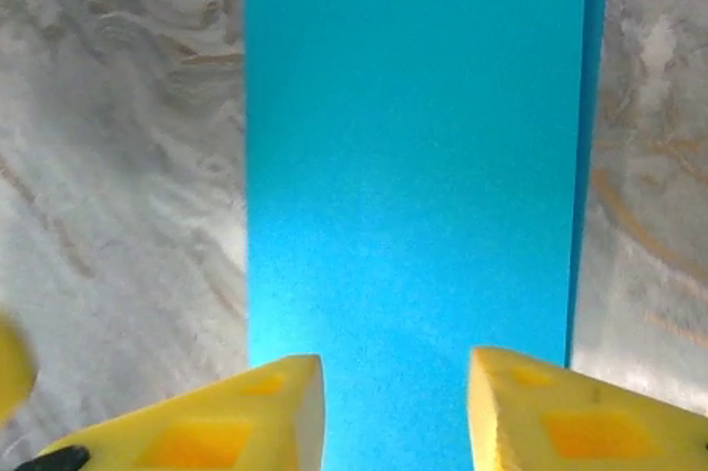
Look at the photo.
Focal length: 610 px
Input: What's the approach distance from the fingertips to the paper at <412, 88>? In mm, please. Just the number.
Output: 67
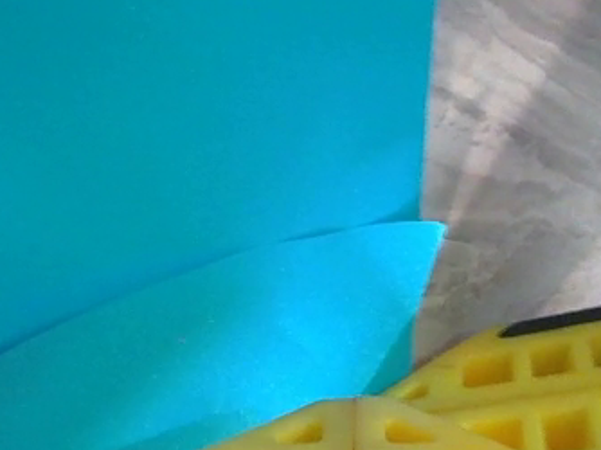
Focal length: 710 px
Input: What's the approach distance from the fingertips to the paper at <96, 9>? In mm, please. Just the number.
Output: 14
